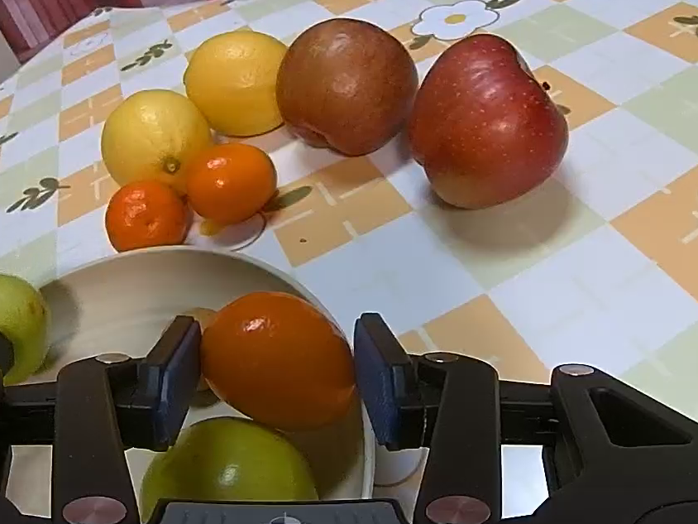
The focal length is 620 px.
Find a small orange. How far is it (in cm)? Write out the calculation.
Position in the image: (230, 180)
Opposite edges: (187, 183), (276, 183)
Size in the image = 276 − 187 = 89 px
True size ≈ 4.0 cm
Depth = focal length × true size ÷ size in the image = 620 × 4.0 ÷ 89 = 27.9 cm
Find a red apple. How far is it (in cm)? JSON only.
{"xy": [487, 132], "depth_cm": 20.3}
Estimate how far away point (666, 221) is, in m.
0.196
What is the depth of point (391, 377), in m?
0.109
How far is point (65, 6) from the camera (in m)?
0.858
